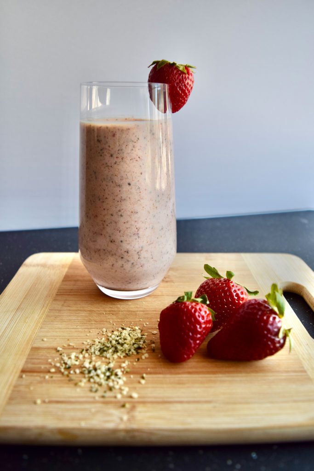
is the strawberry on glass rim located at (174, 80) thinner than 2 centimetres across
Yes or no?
no
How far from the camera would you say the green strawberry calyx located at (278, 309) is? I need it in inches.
16.2
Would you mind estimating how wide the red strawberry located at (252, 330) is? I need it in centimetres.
3.3
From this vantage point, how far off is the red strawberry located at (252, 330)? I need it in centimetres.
41.2
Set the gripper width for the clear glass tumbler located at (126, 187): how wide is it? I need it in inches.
2.4
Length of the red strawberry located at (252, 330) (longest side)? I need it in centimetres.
5.1
